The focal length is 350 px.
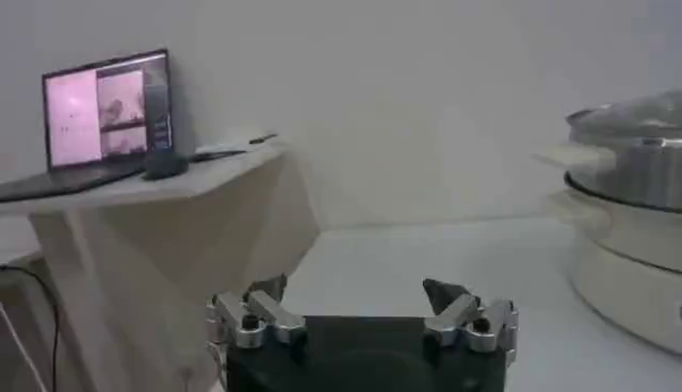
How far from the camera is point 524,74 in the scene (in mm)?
646

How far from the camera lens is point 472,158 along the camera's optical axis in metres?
0.711

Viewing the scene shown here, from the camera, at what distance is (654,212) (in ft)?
1.003

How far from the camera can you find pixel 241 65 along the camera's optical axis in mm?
780

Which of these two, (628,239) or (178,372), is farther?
(178,372)

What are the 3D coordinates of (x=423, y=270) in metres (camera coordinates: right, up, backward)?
(0.140, -0.121, -0.579)

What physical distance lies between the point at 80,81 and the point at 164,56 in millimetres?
246

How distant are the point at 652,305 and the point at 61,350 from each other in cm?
149.1

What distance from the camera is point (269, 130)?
0.804 m

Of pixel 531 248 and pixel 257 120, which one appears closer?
pixel 531 248

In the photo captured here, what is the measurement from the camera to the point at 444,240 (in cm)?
66.6

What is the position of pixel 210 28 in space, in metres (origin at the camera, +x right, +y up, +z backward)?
(-0.284, 0.373, -0.774)

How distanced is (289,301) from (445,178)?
1.334ft

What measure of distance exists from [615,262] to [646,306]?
1.80 inches

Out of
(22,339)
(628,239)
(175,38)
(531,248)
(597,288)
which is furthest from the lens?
(22,339)

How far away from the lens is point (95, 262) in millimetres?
1037

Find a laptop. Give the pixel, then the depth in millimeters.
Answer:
(107, 112), 831 millimeters

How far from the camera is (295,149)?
801 mm
